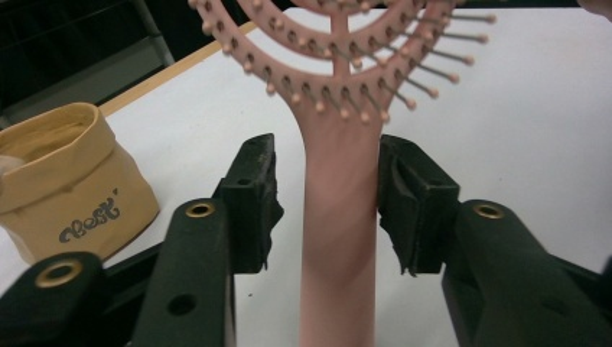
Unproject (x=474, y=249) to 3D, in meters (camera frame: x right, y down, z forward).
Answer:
(0.036, 0.016, 0.065)

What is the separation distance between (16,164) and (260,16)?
0.489 ft

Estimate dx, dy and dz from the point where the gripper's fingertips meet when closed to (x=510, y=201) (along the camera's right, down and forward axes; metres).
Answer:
(0.106, 0.010, 0.063)

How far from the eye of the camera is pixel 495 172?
19.2 centimetres

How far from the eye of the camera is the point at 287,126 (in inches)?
10.68

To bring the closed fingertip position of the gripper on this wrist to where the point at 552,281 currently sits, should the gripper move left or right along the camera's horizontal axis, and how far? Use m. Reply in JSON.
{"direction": "right", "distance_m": 0.033}

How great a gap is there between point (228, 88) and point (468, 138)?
0.247 m

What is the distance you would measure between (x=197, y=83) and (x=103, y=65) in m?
1.434

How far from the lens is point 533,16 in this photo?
34.5 cm

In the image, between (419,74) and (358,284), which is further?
(419,74)

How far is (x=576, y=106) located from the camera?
22.3 centimetres

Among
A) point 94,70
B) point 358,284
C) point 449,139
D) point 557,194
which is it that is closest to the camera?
point 358,284

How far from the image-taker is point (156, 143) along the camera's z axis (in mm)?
293

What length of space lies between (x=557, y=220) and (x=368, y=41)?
0.500 feet

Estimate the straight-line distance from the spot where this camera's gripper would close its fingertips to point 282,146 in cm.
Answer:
14.6

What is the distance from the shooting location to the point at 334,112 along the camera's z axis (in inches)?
3.60

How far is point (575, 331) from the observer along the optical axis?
0.046m

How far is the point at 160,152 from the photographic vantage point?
0.280 meters

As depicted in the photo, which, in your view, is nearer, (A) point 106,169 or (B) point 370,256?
(B) point 370,256

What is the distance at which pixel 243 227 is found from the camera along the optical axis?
0.080 metres

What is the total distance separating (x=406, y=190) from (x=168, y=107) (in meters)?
0.324

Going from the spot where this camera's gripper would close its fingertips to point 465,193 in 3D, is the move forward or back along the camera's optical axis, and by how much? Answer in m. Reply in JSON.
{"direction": "forward", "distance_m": 0.073}

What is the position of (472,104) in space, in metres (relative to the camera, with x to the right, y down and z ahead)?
(0.133, -0.054, 0.246)

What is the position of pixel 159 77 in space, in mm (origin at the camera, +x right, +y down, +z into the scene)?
(-222, -146, 476)

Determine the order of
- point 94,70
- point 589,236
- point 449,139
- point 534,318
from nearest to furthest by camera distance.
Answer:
1. point 534,318
2. point 589,236
3. point 449,139
4. point 94,70

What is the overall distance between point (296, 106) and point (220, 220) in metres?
0.040

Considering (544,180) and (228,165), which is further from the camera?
(228,165)
